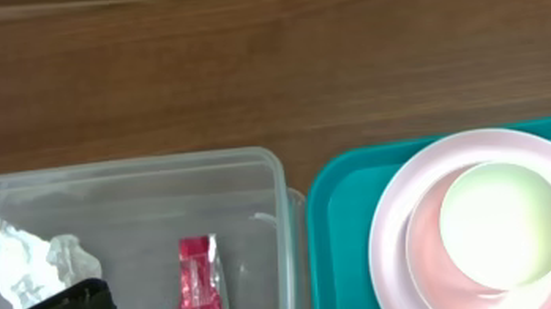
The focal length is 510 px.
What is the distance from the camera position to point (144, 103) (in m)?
0.51

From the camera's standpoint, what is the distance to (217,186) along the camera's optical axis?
405 millimetres

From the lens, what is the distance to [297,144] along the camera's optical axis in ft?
1.47

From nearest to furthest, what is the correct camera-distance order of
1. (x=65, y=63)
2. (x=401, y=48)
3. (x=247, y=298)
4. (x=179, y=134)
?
(x=247, y=298)
(x=401, y=48)
(x=179, y=134)
(x=65, y=63)

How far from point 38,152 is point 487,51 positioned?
0.42 meters

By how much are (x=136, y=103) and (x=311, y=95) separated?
16.9cm

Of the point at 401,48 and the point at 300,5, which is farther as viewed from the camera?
the point at 300,5

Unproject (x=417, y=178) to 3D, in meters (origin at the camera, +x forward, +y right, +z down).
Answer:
(0.378, 0.108, 0.019)

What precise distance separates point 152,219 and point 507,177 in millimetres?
293

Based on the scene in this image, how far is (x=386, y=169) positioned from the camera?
1.342 feet

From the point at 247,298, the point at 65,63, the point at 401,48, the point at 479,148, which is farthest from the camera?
the point at 65,63

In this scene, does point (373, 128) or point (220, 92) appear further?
point (220, 92)

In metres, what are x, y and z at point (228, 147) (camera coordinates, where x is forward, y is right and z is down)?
(0.466, -0.039, -0.007)

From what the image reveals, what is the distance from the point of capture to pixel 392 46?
454 mm

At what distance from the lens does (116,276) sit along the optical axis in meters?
0.45

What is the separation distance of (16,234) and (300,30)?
28.6 cm

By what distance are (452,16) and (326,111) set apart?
0.481 ft

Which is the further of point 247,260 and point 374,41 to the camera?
point 374,41

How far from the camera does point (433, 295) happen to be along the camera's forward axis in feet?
1.11

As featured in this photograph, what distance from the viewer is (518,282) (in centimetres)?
27.2

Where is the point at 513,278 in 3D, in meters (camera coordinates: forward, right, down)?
(0.273, 0.133, 0.070)

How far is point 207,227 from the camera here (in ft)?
1.45

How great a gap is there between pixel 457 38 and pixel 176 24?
0.28m
